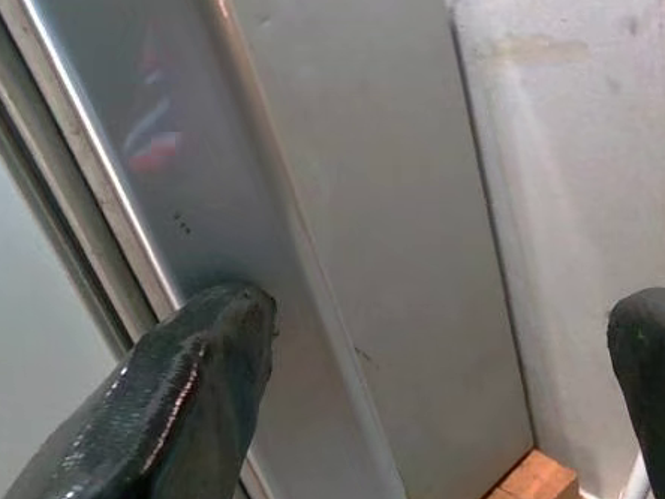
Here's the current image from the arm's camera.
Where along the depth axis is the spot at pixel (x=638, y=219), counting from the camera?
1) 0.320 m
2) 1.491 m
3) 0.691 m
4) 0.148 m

3

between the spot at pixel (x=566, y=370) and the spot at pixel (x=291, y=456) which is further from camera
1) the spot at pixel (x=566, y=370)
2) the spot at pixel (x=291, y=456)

1

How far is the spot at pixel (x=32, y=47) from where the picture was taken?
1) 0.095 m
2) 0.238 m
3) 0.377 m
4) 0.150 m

1

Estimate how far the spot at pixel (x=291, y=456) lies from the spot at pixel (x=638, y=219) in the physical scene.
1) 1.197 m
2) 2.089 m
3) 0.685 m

3

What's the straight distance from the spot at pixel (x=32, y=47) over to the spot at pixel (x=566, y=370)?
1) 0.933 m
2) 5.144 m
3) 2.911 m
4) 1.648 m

1

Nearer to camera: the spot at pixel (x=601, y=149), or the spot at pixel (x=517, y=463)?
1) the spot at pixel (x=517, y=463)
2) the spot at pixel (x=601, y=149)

2

